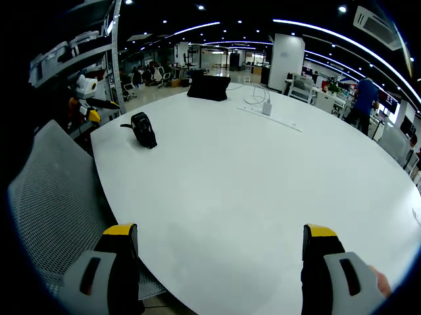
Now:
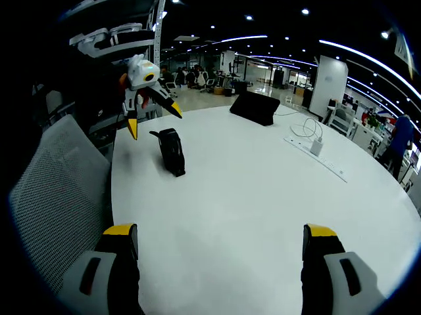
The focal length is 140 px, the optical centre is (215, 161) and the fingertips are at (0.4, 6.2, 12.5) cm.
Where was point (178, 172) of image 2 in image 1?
[151, 144]
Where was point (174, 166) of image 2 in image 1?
[147, 140]
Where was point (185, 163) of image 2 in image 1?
[155, 137]
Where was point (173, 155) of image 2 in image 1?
[145, 131]
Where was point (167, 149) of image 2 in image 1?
[139, 128]
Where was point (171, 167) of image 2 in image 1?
[144, 142]
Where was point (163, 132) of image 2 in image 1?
[134, 116]
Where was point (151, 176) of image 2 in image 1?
[128, 154]
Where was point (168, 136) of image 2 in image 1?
[138, 118]
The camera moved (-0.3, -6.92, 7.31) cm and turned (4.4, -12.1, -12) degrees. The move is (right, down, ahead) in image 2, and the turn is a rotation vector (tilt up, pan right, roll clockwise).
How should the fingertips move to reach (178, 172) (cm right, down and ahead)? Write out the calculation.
Match in image 1: (151, 144)
Lens distortion: too large to triangulate
Depth by eye ~ 30.7 cm
Right of the camera ~ -8.5 cm
Down from the camera ~ 2.5 cm
From the fingertips = (right, down, depth) - fingertips = (-8.5, 2.5, 30.7) - (0.4, 6.2, 12.5) = (-8.9, -3.7, 18.2) cm
Would the fingertips close on that exact spot? no
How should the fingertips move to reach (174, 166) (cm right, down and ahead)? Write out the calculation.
Match in image 1: (147, 140)
Lens distortion: too large to triangulate
Depth by eye ~ 30.6 cm
Right of the camera ~ -9.2 cm
Down from the camera ~ 1.1 cm
From the fingertips = (right, down, depth) - fingertips = (-9.2, 1.1, 30.6) - (0.4, 6.2, 12.5) = (-9.6, -5.1, 18.1) cm
Would the fingertips close on that exact spot? no
